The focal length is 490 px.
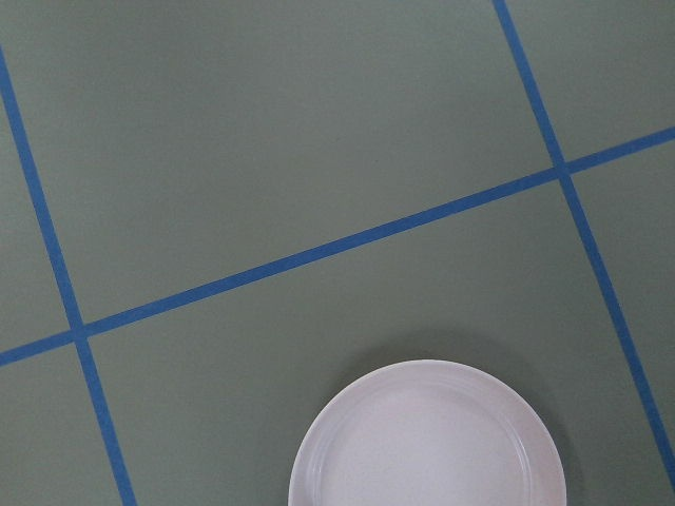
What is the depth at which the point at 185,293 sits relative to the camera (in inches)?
15.24

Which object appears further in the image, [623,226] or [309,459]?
[623,226]

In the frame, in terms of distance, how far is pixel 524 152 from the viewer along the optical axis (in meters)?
0.399

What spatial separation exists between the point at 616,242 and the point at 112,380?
41.5 centimetres

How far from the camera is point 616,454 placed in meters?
0.383

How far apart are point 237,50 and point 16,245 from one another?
0.774 feet

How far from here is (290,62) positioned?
40.1cm

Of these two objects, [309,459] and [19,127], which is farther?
[19,127]

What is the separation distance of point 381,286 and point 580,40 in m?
0.264

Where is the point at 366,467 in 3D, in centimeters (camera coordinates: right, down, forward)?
(2.2, 16.3, 37.5)

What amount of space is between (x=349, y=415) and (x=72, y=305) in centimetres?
23.3

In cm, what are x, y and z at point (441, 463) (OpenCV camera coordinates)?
(8.0, 16.1, 37.7)

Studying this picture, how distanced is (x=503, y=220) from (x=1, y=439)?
430 millimetres

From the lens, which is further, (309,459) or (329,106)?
(329,106)

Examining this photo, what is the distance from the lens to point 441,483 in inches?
14.82

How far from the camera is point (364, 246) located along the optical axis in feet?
1.286

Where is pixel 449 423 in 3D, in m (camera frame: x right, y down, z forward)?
(0.087, 0.130, 0.378)

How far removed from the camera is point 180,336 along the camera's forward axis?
38.5 cm

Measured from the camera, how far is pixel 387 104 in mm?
400

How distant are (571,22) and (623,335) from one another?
261 mm

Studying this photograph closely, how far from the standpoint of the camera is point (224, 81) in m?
0.399
